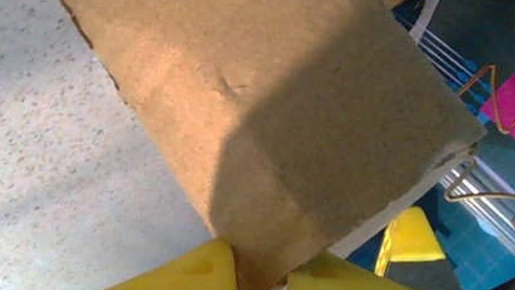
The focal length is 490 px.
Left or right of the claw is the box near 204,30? left
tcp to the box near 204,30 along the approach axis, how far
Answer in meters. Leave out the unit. 0.024
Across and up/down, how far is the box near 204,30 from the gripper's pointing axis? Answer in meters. left: 0.011, up: 0.040
